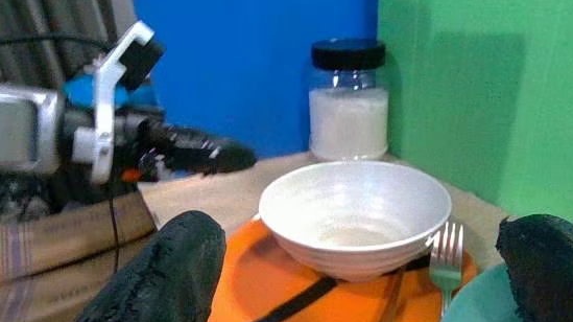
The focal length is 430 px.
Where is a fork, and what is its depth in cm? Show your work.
Location: (446, 256)
Endpoints: (429, 265), (461, 267)
Apparent span = √((461 - 429)² + (267 - 265)²) = 32 px
Physical span ≈ 2.5 cm
Distance from the camera = focal length × physical span / apparent span = 430 × 2.5 / 32 = 33.6 cm
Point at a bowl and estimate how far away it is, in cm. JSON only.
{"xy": [353, 220], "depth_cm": 40.9}
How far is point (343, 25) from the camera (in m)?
0.586
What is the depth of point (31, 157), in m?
0.272
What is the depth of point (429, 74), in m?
0.506
